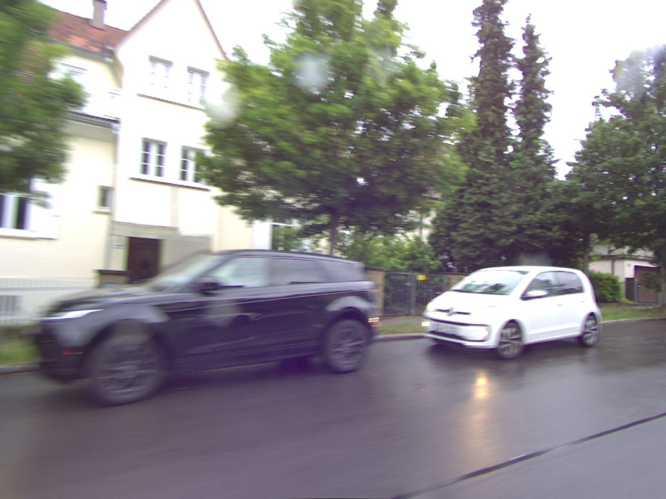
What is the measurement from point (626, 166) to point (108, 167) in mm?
15444

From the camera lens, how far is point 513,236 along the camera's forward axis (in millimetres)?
14910

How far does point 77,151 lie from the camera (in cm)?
1190

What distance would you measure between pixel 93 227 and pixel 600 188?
1575 cm

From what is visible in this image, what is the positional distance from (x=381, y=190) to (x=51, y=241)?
9.36 m

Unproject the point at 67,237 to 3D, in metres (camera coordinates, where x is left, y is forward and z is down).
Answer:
(7.49, 11.70, -0.33)

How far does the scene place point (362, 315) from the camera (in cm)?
579

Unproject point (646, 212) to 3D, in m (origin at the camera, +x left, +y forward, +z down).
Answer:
(-9.65, 12.45, -1.09)

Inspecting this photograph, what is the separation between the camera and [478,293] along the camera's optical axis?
270 inches

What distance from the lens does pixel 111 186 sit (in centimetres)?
1217

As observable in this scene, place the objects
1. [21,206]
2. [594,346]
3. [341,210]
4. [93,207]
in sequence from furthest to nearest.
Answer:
[21,206] → [93,207] → [341,210] → [594,346]

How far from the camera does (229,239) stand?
13.9 meters

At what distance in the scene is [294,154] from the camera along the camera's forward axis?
7.47 metres

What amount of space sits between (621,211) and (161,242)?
1405 centimetres

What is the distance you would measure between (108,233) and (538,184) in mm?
14693

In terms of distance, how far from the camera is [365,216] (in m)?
9.20

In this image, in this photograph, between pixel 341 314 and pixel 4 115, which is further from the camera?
pixel 4 115

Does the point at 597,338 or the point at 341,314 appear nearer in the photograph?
the point at 341,314

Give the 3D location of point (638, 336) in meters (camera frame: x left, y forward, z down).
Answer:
(-6.32, 8.36, 1.72)

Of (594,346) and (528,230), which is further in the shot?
(528,230)

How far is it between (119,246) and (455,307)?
373 inches

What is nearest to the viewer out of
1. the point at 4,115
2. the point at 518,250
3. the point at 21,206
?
the point at 4,115

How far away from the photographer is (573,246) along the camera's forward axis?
17.3 meters
